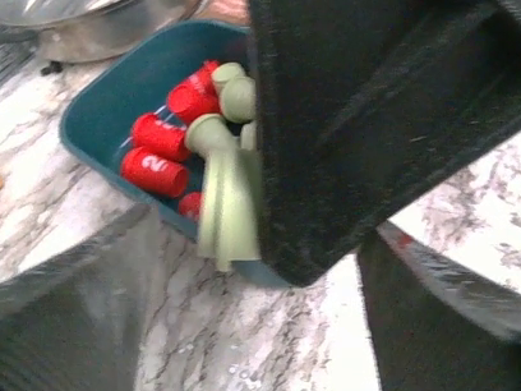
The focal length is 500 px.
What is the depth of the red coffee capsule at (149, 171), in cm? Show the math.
Real size ~ 5.1 cm
Edge pixels: (124, 160), (186, 188)
Size in pixels = sqrt((186 - 124)**2 + (188 - 160)**2) = 68 px
Distance from the camera = focal length * real size / size in pixels = 500 * 5.1 / 68 = 37.5 cm
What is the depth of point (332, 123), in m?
0.108
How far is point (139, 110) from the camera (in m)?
0.446
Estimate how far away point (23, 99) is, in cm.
53.5
